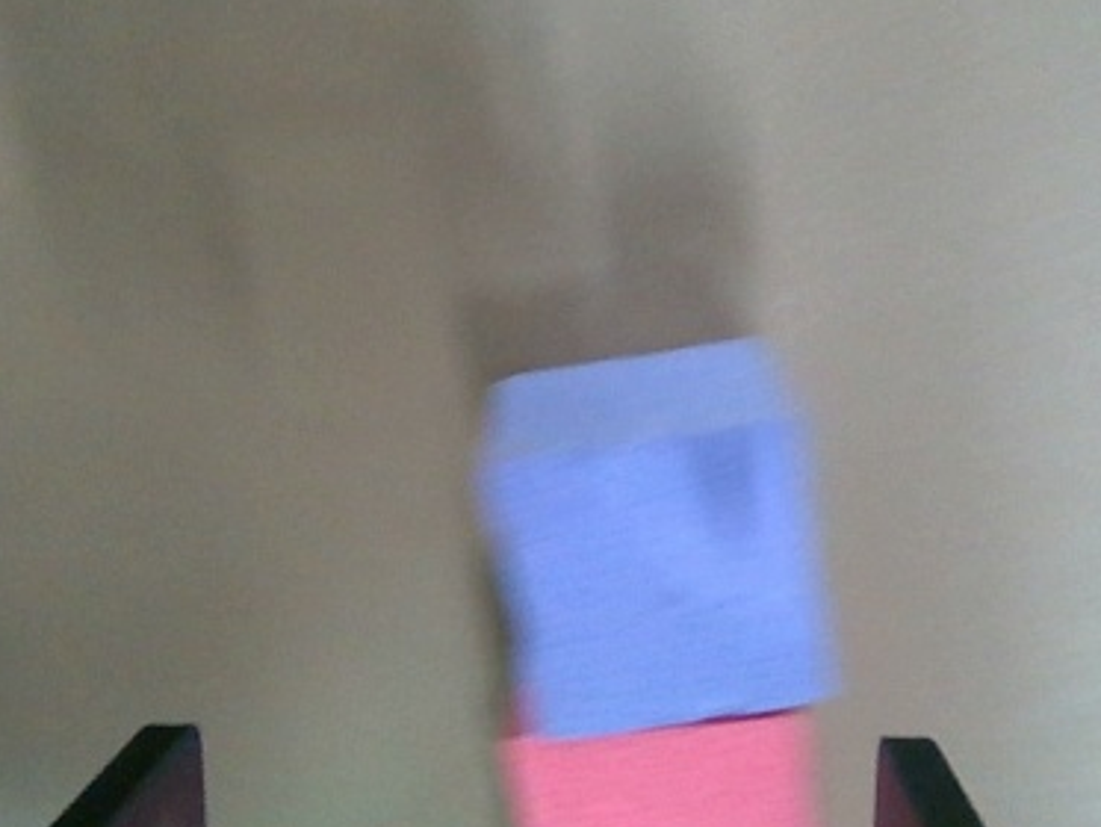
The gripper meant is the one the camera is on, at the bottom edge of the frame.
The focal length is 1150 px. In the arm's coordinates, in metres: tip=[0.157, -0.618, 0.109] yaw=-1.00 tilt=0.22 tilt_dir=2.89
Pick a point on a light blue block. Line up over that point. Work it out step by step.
Light blue block: pixel (647, 494)
Going straight down, the gripper lands at: (605, 627)
Gap right in the picture ~ 0.008 m
Gap up in the picture ~ 0.026 m
Picture right, in the arm's axes = (cos(yaw), sin(yaw)) = (cos(-1.00), sin(-1.00)) = (0.540, -0.841)
Picture up, in the arm's axes = (-sin(yaw), cos(yaw)) = (0.841, 0.540)
Move = gap right * picture right + gap up * picture up = 0.008 * (0.540, -0.841) + 0.026 * (0.841, 0.540) = (0.026, 0.007) m
Target = tip + move = (0.157, -0.618) + (0.026, 0.007) = (0.183, -0.611) m
Length of the move = sqrt(0.026**2 + 0.007**2) = 0.027 m
Already lined up (within 0.02 m)? 0.027 >= 0.02, so no
